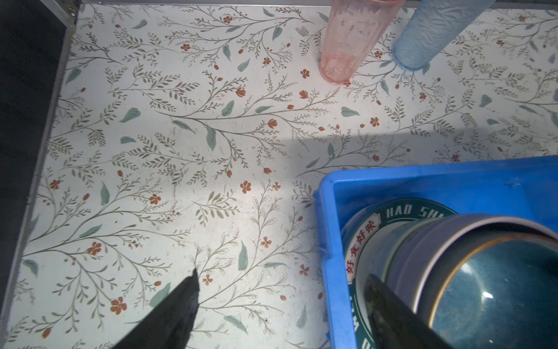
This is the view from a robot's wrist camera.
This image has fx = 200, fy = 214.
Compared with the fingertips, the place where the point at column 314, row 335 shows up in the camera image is lower.
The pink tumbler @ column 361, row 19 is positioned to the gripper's right.
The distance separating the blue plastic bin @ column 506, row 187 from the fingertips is 16.4 inches.
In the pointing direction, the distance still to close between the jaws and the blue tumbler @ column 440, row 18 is 10.7 inches.
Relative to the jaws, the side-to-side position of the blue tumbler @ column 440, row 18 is 9.0 inches to the right.
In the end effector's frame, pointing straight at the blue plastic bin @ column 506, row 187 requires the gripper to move down.
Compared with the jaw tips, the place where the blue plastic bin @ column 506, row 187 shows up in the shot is higher.
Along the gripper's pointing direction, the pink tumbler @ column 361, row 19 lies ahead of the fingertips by 8.6 inches.
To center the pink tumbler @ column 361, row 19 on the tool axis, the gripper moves 3.9 inches to the right and 5.4 inches up.
